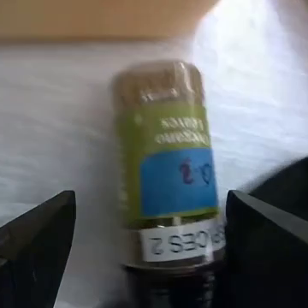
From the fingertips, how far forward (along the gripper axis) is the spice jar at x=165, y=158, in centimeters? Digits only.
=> 0.7
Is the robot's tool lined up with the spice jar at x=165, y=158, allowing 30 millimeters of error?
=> Yes
